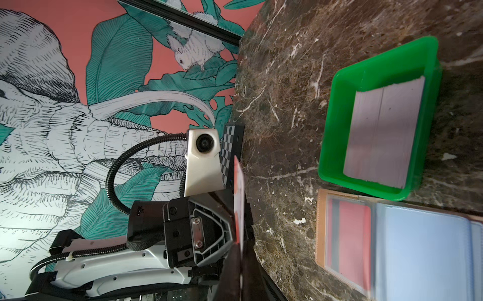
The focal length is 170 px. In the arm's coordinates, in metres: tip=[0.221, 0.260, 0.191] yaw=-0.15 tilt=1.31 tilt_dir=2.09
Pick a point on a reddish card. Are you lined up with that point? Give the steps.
Reddish card: pixel (350, 234)
Where the gripper would land if lowered straight down: (413, 244)
Error right in the picture: about -0.056 m
Error up in the picture: about 0.007 m
Picture right, in the arm's axes = (cos(yaw), sin(yaw)) = (cos(-0.15), sin(-0.15)) = (0.989, -0.149)
Picture up, in the arm's axes = (-sin(yaw), cos(yaw)) = (0.149, 0.989)
Move = error right * picture right + error up * picture up = -0.056 * (0.989, -0.149) + 0.007 * (0.149, 0.989) = (-0.054, 0.015) m
New position = tip + move = (0.221, 0.260) + (-0.054, 0.015) = (0.167, 0.275) m
Distance to move = sqrt((-0.054)^2 + 0.015^2) = 0.056 m
Lined up (within 0.02 m)? 0.056 >= 0.02, so no
